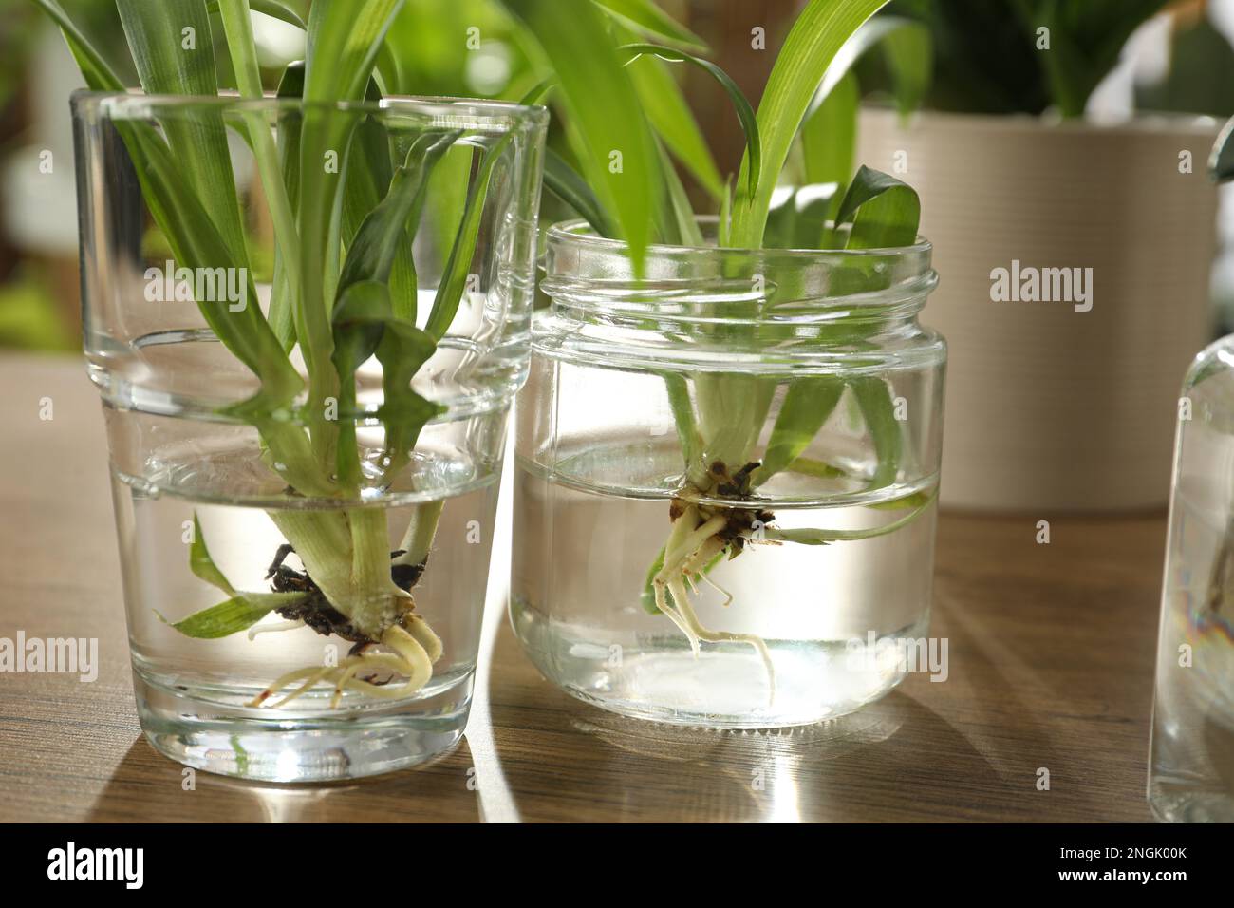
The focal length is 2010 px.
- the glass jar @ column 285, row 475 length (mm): 118
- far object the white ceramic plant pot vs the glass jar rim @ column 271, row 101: white ceramic plant pot
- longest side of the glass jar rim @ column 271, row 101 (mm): 81
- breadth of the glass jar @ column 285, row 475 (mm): 70
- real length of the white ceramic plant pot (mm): 111
